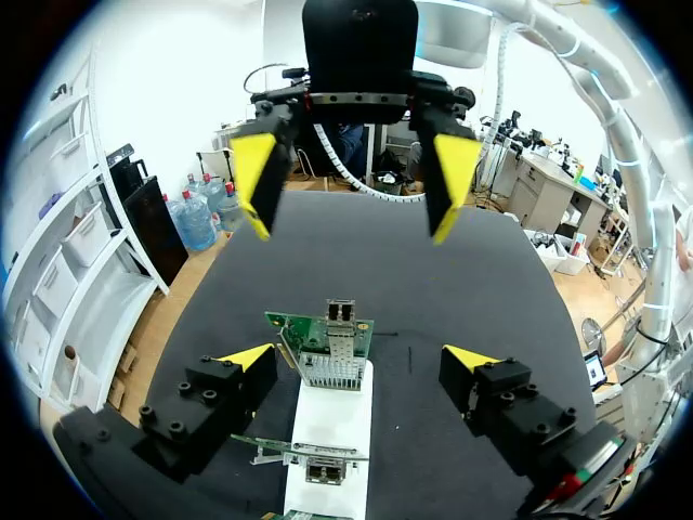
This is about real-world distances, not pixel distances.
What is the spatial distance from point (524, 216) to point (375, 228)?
1744mm

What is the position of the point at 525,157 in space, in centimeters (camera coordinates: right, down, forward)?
(141.1, -89.9, 136.5)

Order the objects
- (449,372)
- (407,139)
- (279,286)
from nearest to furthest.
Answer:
(449,372), (279,286), (407,139)

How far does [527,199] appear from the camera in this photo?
1.43 m

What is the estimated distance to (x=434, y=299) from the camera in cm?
32.6

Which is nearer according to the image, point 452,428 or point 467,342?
point 452,428

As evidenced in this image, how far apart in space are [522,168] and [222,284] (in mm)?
2129

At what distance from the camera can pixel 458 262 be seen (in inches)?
15.21

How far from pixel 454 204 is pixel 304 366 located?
166 mm

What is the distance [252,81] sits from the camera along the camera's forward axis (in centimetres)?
204.6

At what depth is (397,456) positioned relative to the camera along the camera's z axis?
172mm

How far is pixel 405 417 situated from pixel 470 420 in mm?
175

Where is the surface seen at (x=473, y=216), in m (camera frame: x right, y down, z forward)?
(0.291, -0.122, 0.509)

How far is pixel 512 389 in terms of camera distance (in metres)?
0.06

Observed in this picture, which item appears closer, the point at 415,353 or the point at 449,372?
the point at 449,372

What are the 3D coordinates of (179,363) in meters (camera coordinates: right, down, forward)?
(-0.247, 0.137, 0.222)

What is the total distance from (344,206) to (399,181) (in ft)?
5.25

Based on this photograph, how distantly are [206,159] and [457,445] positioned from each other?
230.0cm

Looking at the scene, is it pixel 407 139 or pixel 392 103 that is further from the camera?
pixel 407 139

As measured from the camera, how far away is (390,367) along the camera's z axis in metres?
0.25

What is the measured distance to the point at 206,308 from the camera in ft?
0.97

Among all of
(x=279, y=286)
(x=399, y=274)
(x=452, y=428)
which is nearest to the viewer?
(x=452, y=428)

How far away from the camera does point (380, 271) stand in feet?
1.20
